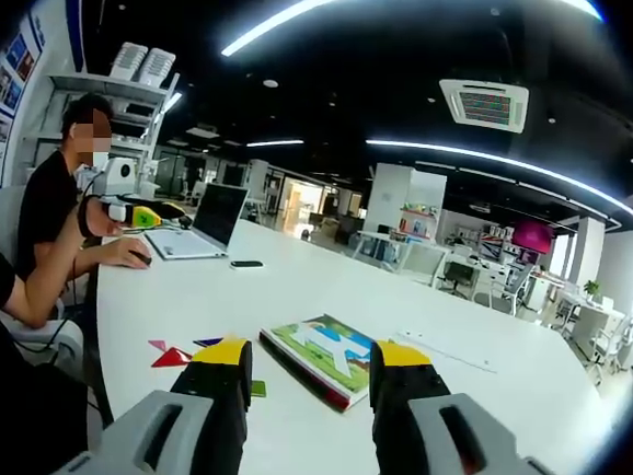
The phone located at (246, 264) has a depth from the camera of 0.75 metres.
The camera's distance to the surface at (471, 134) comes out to 2.48 metres.
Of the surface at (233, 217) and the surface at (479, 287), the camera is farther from the surface at (479, 287).
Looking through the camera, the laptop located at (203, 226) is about 0.93 metres away.
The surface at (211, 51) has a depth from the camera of 2.15 metres.
